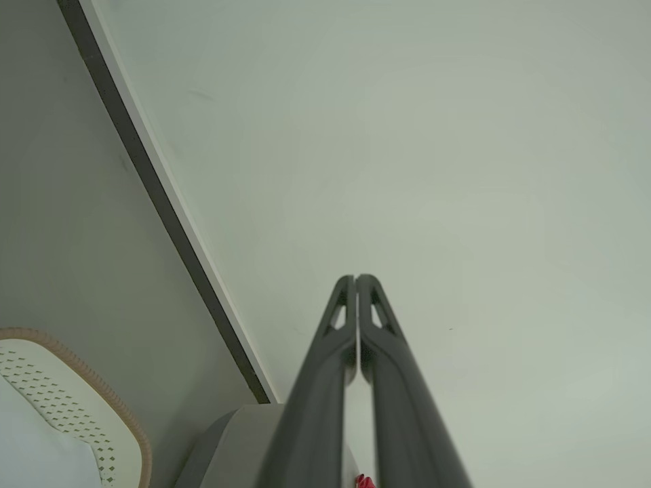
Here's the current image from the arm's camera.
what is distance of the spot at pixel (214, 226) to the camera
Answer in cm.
75.3 cm
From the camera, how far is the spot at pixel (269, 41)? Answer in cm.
57.3 cm
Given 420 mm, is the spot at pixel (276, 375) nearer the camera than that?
no
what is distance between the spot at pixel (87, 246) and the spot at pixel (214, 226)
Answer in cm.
23.9 cm
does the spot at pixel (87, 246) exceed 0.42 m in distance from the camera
yes
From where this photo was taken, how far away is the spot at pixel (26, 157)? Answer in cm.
50.5 cm
